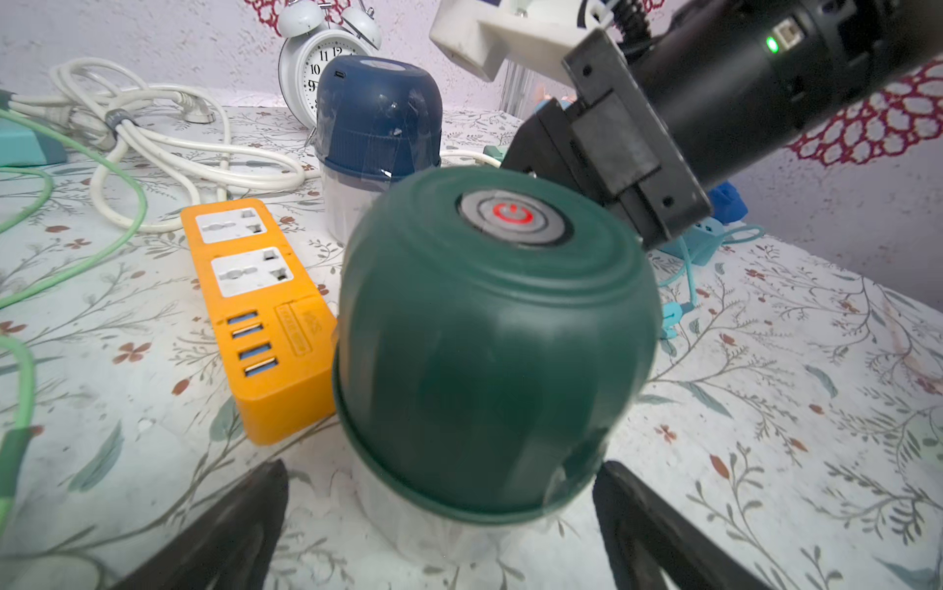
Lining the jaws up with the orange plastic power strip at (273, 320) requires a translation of 79 mm to the left and 9 mm up.
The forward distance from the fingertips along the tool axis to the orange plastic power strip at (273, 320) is 66 mm.
